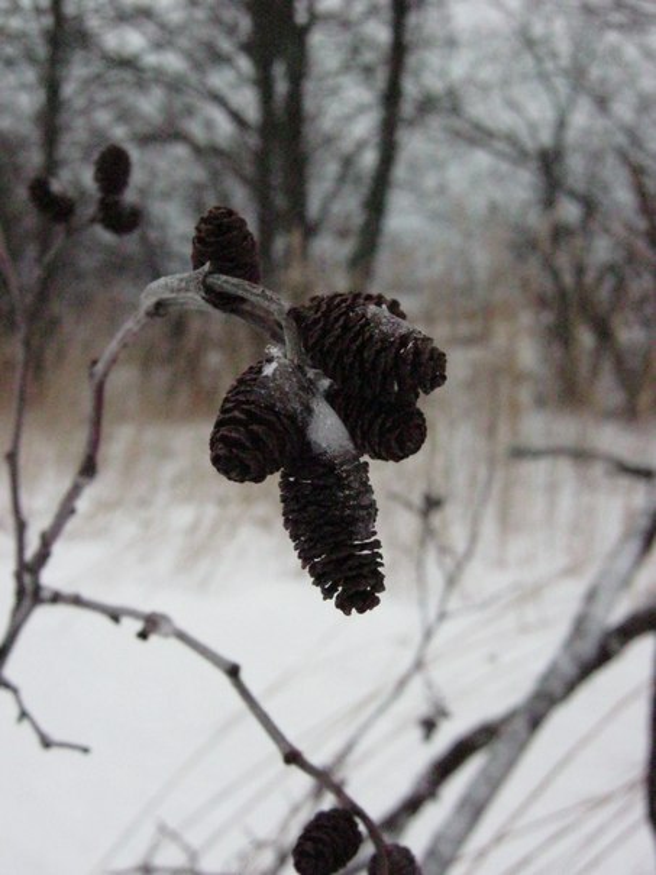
The overall length of the cluster of alder cones seen at x=322, y=413 works out to 4.1 cm.
The true length of the hanging alder cone seen at x=335, y=528, not its pixel size, is 1.7 cm.
From the image, the width of the hanging alder cone seen at x=335, y=528 is estimated at 0.9 cm.
Straight-line distance, the hanging alder cone seen at x=335, y=528 to the cluster of alder cones seen at x=322, y=413: 1.1 cm.
From where the picture was taken, the hanging alder cone seen at x=335, y=528 is about 13.4 cm away.
The camera sees the cluster of alder cones seen at x=322, y=413 at a depth of 13.5 cm.
A grasp on the cluster of alder cones seen at x=322, y=413 requires a jaw opening of about 2.3 cm.
